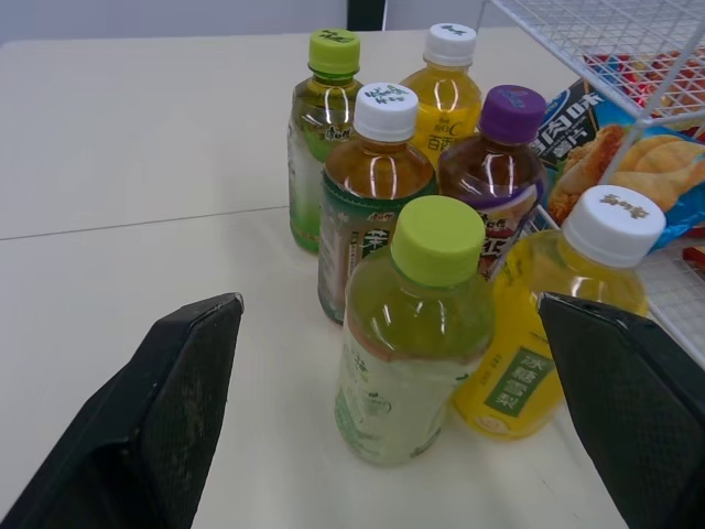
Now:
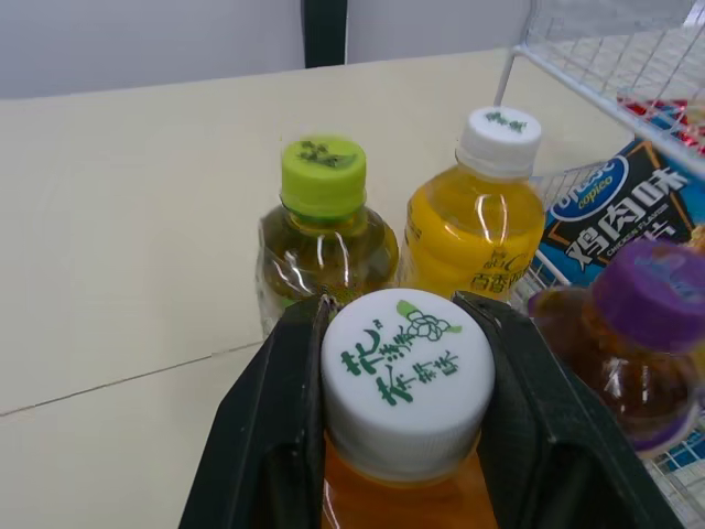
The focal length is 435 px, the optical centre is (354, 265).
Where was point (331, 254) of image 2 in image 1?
[334, 100]
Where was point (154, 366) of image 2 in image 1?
[210, 212]
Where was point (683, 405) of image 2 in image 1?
[525, 183]
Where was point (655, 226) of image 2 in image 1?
[575, 131]
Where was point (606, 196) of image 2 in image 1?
[550, 116]
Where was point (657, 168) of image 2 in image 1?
[586, 93]
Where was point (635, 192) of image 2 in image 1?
[568, 110]
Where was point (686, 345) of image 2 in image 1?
[520, 136]
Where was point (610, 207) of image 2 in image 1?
[551, 123]
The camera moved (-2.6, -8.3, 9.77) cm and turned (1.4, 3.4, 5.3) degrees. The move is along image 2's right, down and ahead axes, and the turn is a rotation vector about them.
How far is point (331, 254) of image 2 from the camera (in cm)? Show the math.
Match in image 1: (334, 100)
Lens distortion: small
With the camera's turn undone = (334, 100) rotated by (-1.4, -3.4, -5.3) degrees = (294, 115)
Shift in y = 115 - 254 = -139 px
Pixels from centre = 115 - 265 = -150 px
Depth = (focal length * move down - pixels from centre * move ahead) / shift = (435 * (-8.3) - (-150) * 9.77) / (-139) = (-3610.5 - (-1465.5)) / (-139) = -2145 / (-139) = 15.4 cm
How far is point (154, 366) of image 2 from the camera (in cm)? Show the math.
Match in image 1: (210, 212)
Lens distortion: small
With the camera's turn undone = (210, 212) rotated by (-1.4, -3.4, -5.3) degrees = (177, 237)
Shift in y = 237 - 366 = -129 px
Pixels from centre = 237 - 265 = -28 px
Depth = (focal length * move down - pixels from centre * move ahead) / shift = (435 * (-8.3) - (-28) * 9.77) / (-129) = (-3610.5 - (-273.56)) / (-129) = -3336.94 / (-129) = 25.9 cm
